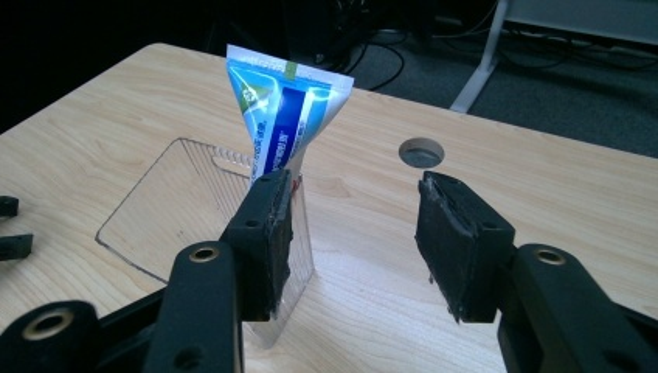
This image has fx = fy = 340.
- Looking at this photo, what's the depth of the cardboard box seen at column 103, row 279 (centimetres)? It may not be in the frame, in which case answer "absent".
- absent
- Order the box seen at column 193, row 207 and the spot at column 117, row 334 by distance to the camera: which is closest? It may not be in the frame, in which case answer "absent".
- The spot at column 117, row 334.
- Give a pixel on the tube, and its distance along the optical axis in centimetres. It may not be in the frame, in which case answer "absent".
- column 283, row 126, 15.6 centimeters
